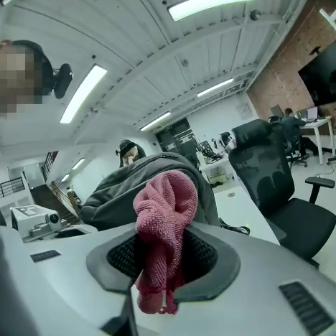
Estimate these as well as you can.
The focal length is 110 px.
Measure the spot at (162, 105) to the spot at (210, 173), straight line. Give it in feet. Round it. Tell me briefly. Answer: It comes to 9 feet.
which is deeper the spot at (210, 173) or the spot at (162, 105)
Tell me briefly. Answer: The spot at (162, 105) is farther.
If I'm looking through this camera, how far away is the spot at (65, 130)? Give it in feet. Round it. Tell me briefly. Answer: 7 feet or so.
